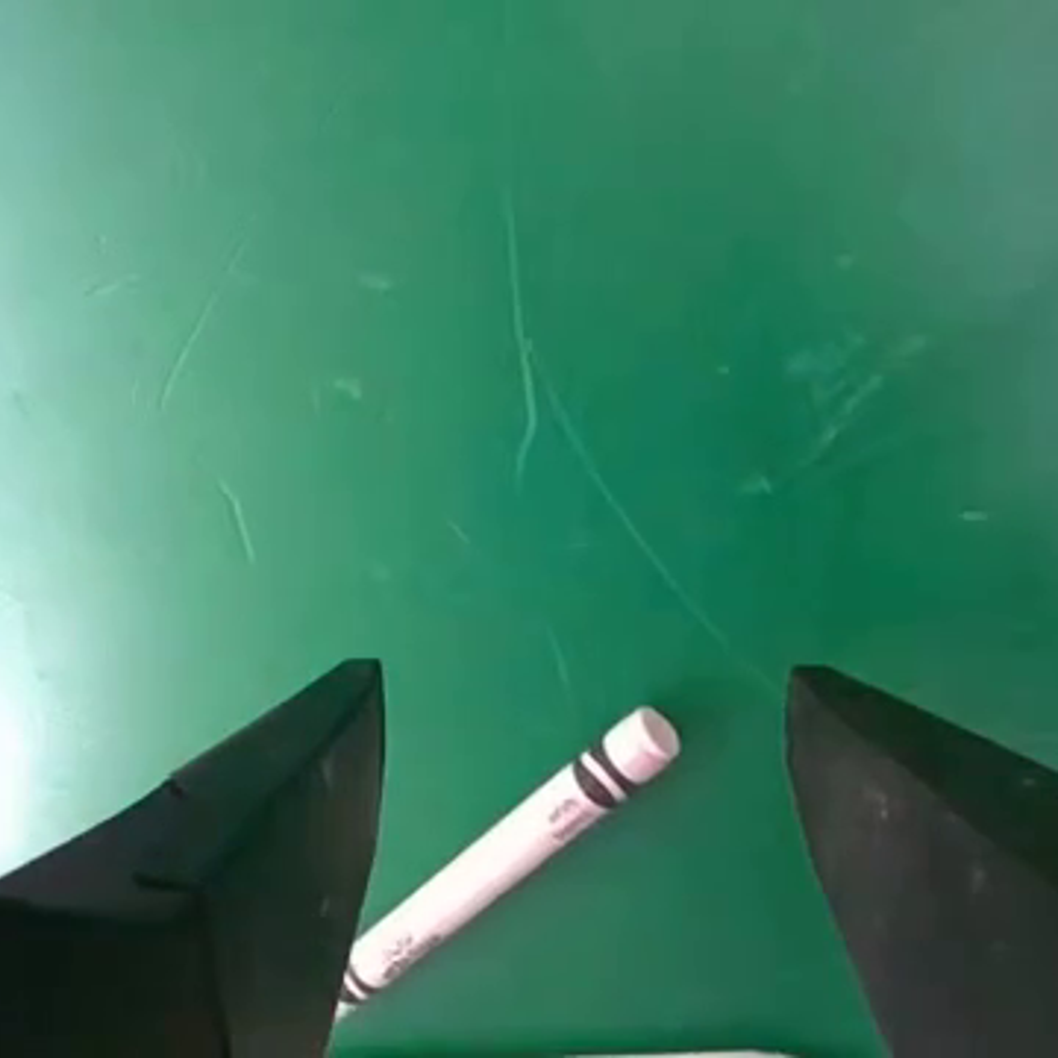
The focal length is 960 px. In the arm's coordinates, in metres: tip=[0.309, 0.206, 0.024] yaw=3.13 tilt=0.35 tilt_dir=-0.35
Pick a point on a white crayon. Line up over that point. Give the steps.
White crayon: pixel (595, 783)
Spot straight below the gripper: (638, 629)
Error right in the image ≈ -0.005 m
Error up in the image ≈ -0.024 m
Image right, in the arm's axes = (cos(yaw), sin(yaw)) = (cos(3.13), sin(3.13)) = (-1.000, 0.012)
Image up, in the arm's axes = (-sin(yaw), cos(yaw)) = (-0.012, -1.000)
Move = error right × image right + error up × image up = -0.005 × (-1.000, 0.012) + (-0.024) × (-0.012, -1.000) = (0.005, 0.024) m
New position = tip + move = (0.309, 0.206) + (0.005, 0.024) = (0.314, 0.230) m
Length of the move = √(0.005² + 0.024²) = 0.025 m
Lined up already (within 0.02 m)? 0.025 ≥ 0.02, so no
